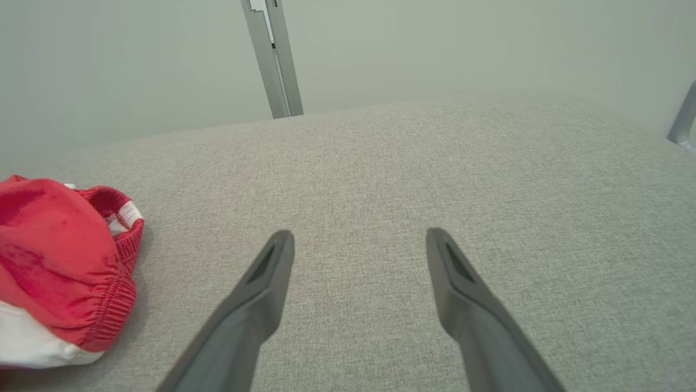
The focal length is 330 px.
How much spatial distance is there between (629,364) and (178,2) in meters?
0.779

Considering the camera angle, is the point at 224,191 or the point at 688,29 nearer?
the point at 224,191

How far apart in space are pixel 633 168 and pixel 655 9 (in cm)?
64.0

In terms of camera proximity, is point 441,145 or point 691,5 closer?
point 441,145

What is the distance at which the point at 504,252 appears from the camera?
215mm

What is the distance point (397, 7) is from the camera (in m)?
0.640

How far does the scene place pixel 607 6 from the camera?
25.63 inches

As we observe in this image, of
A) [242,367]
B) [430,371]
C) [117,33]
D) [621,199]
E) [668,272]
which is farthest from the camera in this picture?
[117,33]

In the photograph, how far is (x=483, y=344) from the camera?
0.070 meters

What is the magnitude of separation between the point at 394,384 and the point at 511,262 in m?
0.108

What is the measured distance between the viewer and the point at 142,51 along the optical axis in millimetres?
653

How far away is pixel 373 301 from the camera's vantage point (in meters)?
0.194

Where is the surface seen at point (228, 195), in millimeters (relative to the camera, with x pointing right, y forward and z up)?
(-104, 289, 0)

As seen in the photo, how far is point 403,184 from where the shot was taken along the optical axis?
279 millimetres

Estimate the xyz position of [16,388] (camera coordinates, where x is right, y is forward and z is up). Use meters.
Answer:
(-0.188, 0.172, -0.108)

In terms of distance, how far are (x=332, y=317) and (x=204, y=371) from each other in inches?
5.17

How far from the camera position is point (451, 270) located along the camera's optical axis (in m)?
0.090

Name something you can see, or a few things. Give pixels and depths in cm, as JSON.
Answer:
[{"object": "elastic waistband", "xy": [114, 288], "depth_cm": 18.9}]
